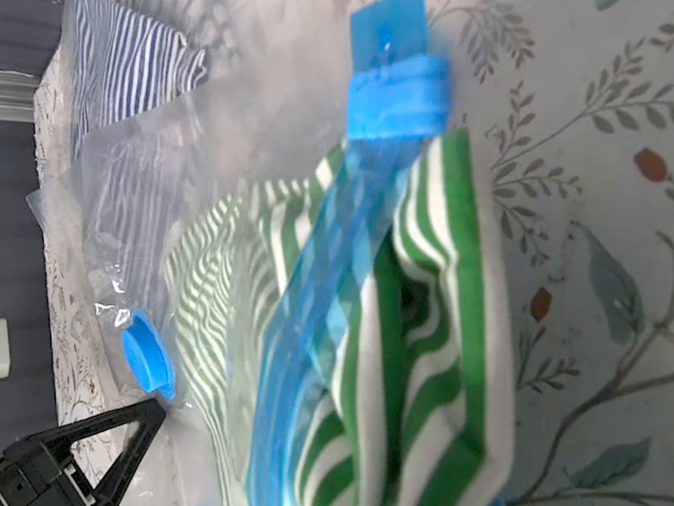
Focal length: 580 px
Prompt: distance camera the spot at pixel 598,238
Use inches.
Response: The depth is 6.3 inches.

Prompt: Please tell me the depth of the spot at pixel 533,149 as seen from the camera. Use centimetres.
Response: It's about 17.4 centimetres away.

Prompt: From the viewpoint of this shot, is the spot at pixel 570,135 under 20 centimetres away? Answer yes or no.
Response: yes

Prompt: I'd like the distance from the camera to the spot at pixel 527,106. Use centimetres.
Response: Somewhere near 17.6 centimetres.

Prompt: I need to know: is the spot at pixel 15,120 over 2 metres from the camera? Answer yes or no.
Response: no

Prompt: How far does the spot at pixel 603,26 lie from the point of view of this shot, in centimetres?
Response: 15.5 centimetres.

